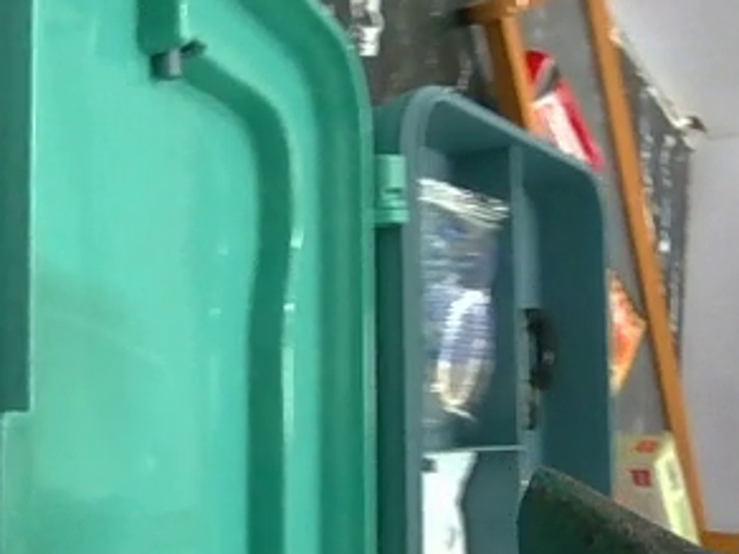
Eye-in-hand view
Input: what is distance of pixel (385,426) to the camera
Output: Approx. 28.5 cm.
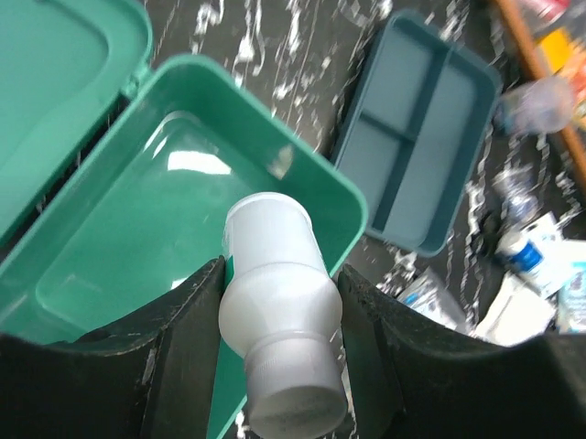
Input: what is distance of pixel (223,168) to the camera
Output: Approx. 32.5 cm.
